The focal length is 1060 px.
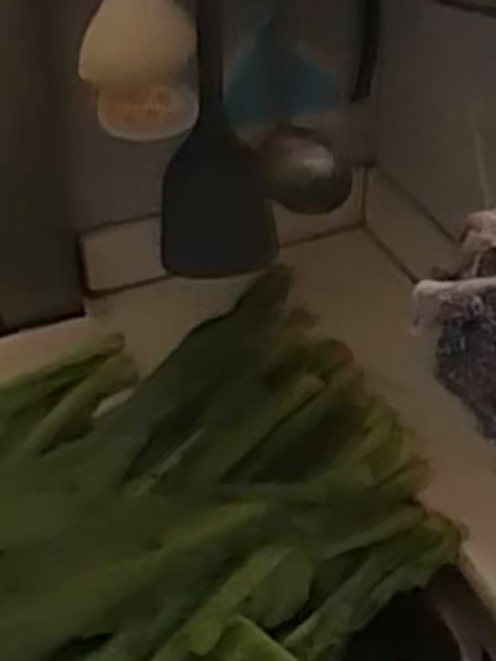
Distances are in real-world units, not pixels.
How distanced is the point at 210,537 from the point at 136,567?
5.1cm

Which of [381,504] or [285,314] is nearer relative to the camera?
[381,504]

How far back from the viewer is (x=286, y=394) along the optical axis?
29.53 inches

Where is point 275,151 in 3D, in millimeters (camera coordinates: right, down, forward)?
(20, -131, 772)

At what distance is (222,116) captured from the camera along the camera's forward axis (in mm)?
764

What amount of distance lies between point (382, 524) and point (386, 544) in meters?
0.01

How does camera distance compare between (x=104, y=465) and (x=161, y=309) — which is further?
(x=161, y=309)

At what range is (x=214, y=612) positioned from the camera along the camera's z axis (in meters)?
0.70

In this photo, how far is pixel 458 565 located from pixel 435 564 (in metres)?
0.01

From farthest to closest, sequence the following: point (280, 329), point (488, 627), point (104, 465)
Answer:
1. point (280, 329)
2. point (104, 465)
3. point (488, 627)

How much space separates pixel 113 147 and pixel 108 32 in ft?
0.52

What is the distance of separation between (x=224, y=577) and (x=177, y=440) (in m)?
0.10

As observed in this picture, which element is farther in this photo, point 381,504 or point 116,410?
point 116,410

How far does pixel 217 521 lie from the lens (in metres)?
0.70

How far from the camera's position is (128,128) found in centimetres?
71.2

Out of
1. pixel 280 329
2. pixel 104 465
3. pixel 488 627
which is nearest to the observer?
pixel 488 627

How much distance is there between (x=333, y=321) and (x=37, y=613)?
0.34 metres

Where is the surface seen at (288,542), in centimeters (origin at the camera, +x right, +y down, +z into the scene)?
(2.7, 13.7, 69.9)

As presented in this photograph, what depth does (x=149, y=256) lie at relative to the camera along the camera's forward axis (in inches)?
34.01

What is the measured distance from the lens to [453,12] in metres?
0.74

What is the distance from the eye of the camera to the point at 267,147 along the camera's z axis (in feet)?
2.53

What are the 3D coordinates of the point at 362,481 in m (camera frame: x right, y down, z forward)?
(0.075, 0.098, 0.692)

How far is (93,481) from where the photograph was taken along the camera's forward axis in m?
0.74
